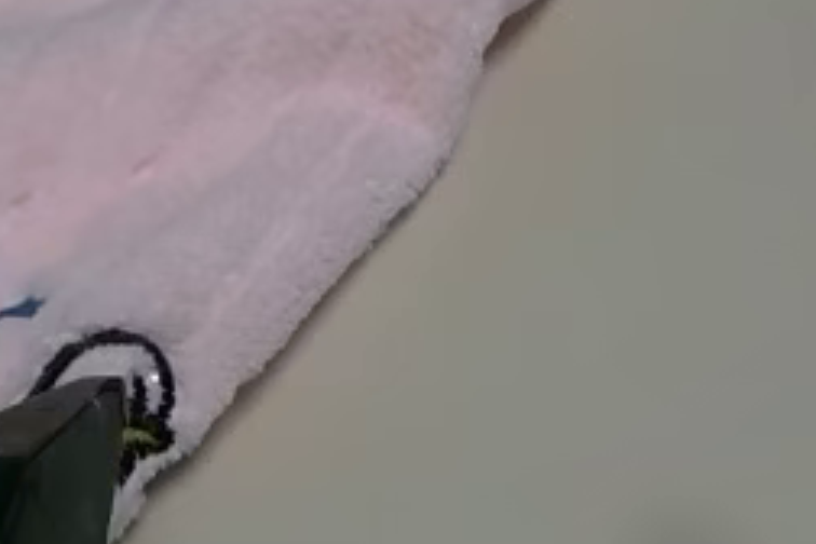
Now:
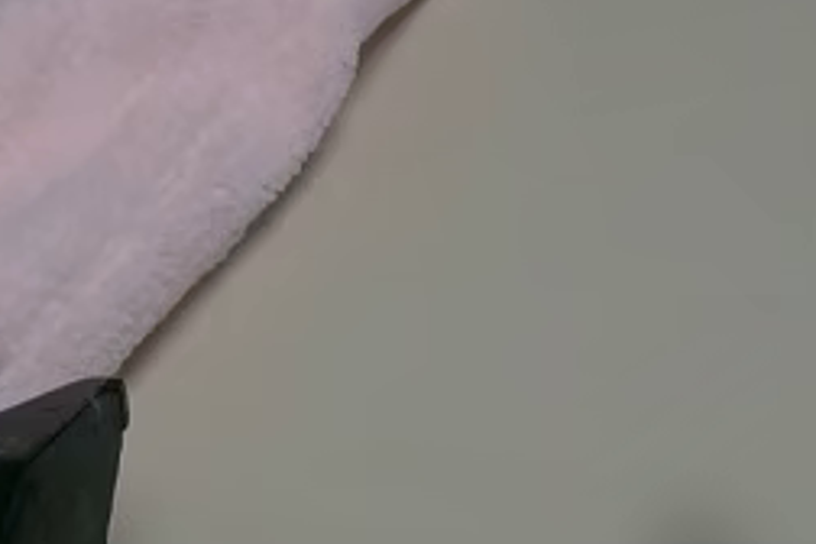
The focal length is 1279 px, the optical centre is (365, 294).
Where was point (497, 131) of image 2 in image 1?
[620, 126]
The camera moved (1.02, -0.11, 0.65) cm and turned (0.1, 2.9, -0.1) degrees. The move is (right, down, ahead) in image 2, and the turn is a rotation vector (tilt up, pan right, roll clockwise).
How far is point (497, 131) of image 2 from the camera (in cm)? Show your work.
Match in image 1: (620, 126)
Lens distortion: small
Without the rotation = (620, 126) rotated by (-0.1, -2.9, 0.1) degrees = (554, 130)
Shift in x = 554 − 497 = 57 px
Pixels from centre = 554 − 365 = 189 px
Depth = (focal length × move right − pixels from centre × move ahead) ÷ shift = (1279 × 1.02 − 189 × 0.65) ÷ 57 = (1304.58 − 122.85) ÷ 57 = 1181.73 ÷ 57 = 20.7 cm
